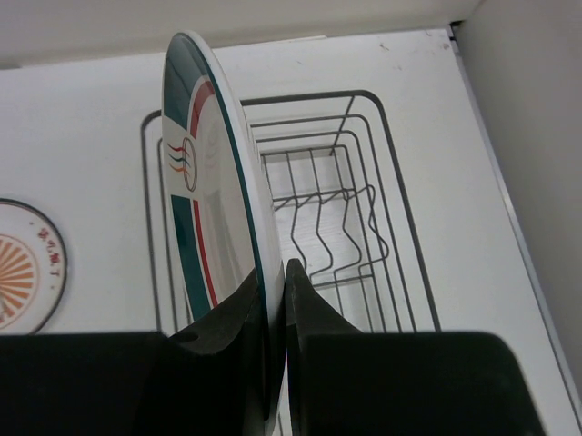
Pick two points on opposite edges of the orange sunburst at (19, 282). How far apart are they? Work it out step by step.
True span ≈ 8.6 cm
Edge pixels: (19, 241), (19, 316)
Span in the image = 316 − 241 = 75 px
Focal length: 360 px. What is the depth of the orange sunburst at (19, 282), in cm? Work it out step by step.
Depth = focal length × true span ÷ span in the image = 360 × 8.6 ÷ 75 = 41.3 cm
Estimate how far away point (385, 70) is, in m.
0.523
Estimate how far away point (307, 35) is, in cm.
52.5
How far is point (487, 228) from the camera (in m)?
0.478
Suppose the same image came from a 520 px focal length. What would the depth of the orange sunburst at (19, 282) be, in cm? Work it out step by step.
Depth = focal length × true span ÷ span in the image = 520 × 8.6 ÷ 75 = 59.6 cm
